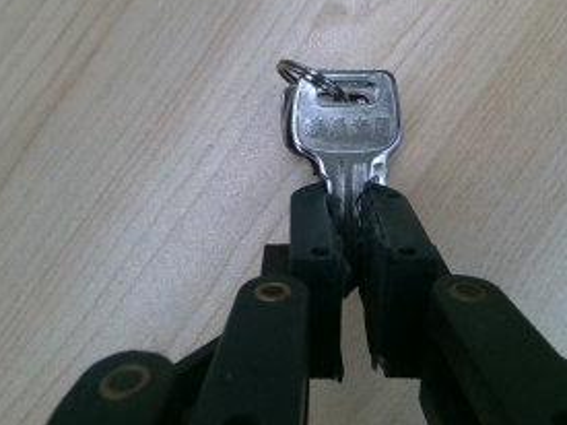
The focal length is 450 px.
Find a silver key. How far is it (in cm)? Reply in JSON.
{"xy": [343, 133], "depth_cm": 9.7}
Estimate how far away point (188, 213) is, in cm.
12.5
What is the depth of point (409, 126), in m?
0.12
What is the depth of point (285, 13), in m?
0.13
